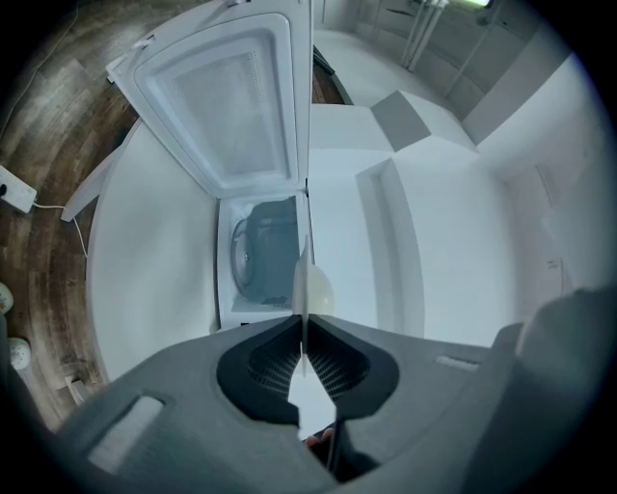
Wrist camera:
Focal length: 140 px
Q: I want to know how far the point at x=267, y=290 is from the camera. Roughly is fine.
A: Around 56 centimetres.
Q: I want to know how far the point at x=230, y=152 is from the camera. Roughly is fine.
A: Around 23 centimetres.
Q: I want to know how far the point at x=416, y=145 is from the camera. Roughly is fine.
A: Around 53 centimetres.
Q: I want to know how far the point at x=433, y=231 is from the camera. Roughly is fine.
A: Around 56 centimetres.
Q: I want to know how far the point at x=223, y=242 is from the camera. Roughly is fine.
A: Around 34 centimetres.
